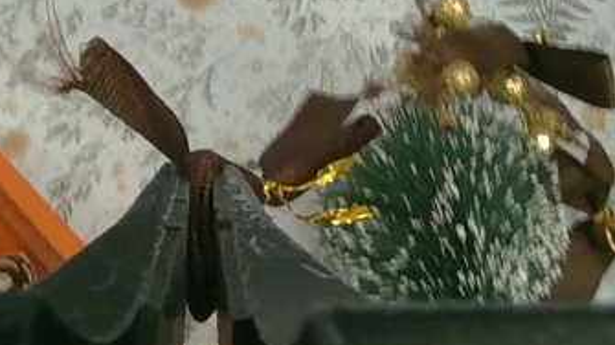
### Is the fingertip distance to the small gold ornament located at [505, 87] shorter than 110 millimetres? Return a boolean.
false

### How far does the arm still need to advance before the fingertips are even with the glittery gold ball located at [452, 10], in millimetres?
122 millimetres in the pointing direction.

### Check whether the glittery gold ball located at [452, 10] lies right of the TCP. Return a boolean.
true

